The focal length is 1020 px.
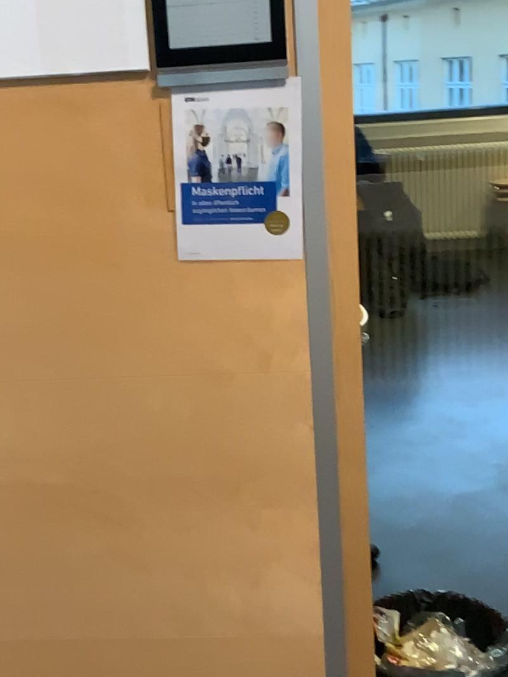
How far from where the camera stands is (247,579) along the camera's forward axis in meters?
1.86

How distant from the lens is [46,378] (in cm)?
177

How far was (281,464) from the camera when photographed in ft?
5.88

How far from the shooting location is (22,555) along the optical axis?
6.14 feet

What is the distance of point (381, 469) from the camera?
3.98m

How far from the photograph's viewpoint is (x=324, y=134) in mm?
1626

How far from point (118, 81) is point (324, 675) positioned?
1118 millimetres

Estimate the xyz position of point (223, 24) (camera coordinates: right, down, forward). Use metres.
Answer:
(-0.05, -0.49, 1.58)

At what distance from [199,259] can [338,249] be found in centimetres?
23

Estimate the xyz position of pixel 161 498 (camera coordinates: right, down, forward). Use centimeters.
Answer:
(-16, 28, 182)

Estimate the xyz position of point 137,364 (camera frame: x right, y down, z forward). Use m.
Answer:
(-0.20, 0.04, 1.76)

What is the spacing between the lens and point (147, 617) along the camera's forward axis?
1890mm

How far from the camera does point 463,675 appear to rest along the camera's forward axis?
2147mm

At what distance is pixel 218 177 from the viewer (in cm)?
165
